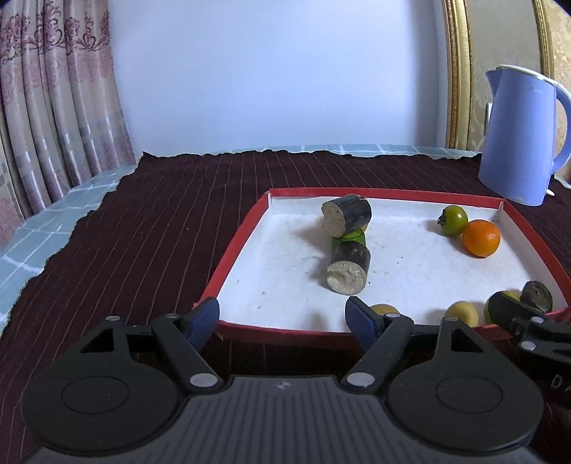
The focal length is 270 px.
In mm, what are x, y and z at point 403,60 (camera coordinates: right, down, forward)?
(364, -538, 621)

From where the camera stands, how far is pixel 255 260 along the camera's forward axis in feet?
0.856

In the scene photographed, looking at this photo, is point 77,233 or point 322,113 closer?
point 77,233

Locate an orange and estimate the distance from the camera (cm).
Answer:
[481,238], 21.6 cm

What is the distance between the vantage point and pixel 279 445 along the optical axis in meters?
0.039

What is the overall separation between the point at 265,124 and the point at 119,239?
0.674 metres

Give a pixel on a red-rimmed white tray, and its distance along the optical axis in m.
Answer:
(233, 251), 0.232 m

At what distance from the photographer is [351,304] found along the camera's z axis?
132mm

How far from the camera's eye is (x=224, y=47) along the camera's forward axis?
71.4 cm

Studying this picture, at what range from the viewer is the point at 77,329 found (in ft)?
0.630

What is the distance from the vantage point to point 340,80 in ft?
2.343

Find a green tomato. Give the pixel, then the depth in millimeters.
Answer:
[453,220], 248 millimeters

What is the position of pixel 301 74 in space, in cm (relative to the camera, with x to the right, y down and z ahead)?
(5.5, -51.2, 72.9)

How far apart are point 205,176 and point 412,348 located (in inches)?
18.70

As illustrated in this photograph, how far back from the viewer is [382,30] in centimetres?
58.2

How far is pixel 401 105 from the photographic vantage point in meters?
0.707

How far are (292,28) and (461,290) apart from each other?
0.838m

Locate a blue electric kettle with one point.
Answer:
[516, 142]

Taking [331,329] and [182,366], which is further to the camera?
[331,329]

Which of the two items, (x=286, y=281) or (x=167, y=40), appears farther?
(x=167, y=40)

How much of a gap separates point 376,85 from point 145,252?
0.776 meters
